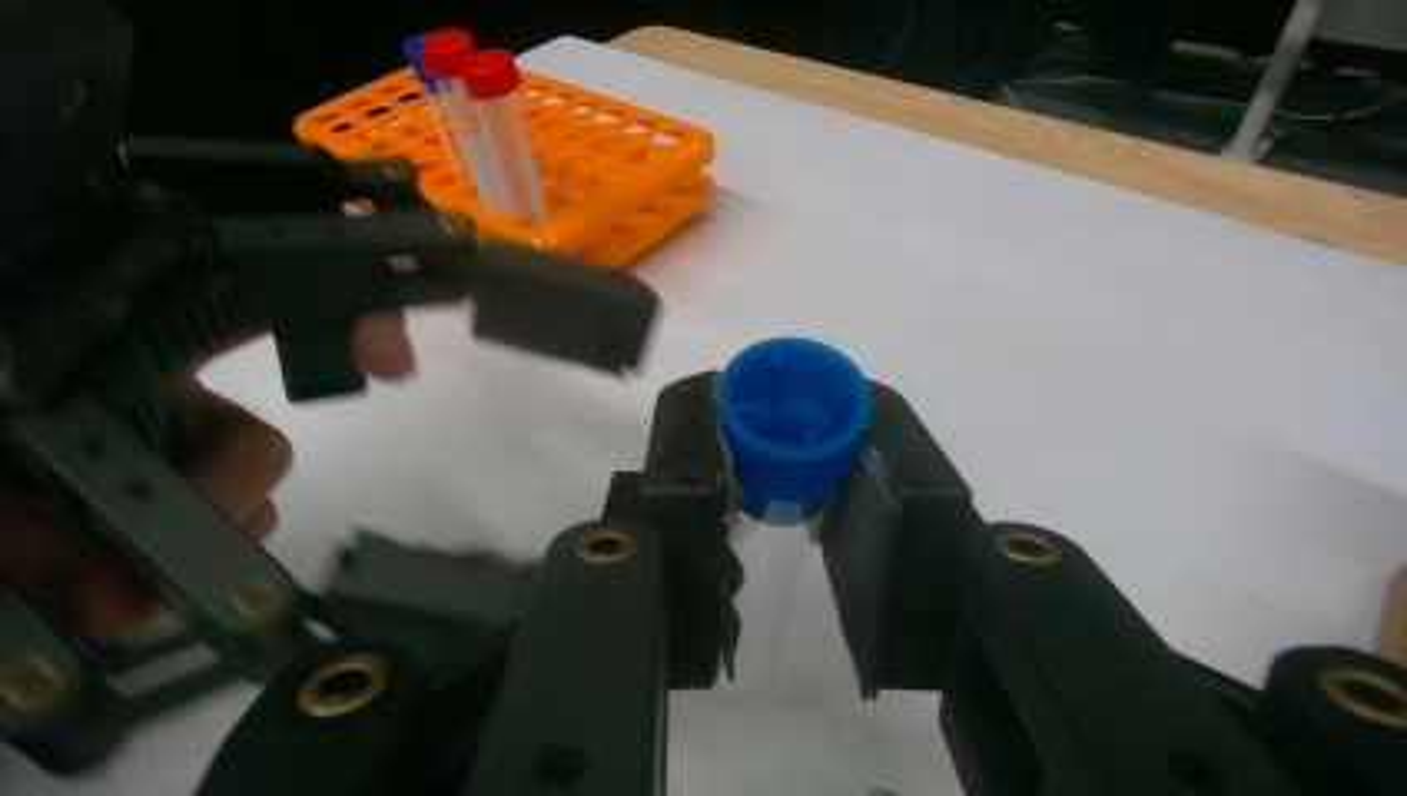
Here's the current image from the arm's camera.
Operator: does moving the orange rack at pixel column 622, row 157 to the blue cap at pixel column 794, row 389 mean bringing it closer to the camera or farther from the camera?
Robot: Closer.
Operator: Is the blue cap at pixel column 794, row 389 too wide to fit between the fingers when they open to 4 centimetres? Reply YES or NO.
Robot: NO.
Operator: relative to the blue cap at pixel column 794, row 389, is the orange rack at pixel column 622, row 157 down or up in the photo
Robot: Up.
